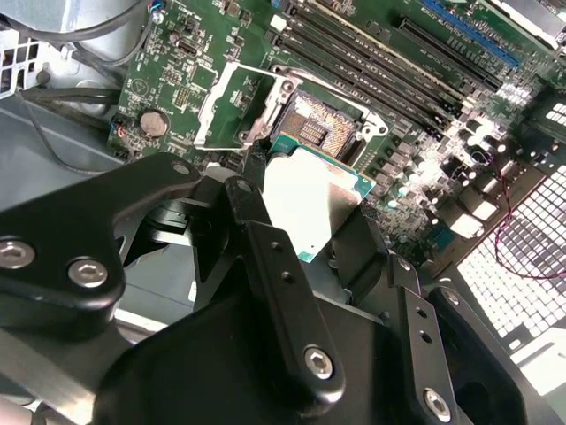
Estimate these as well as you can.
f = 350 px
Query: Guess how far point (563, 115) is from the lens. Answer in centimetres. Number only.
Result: 24.8
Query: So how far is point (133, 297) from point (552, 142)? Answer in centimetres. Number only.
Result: 30.6
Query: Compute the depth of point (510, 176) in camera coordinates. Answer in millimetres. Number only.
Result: 282
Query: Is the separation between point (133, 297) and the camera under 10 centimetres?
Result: no
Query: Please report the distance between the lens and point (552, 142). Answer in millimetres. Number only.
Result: 258
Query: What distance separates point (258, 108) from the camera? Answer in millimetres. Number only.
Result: 268
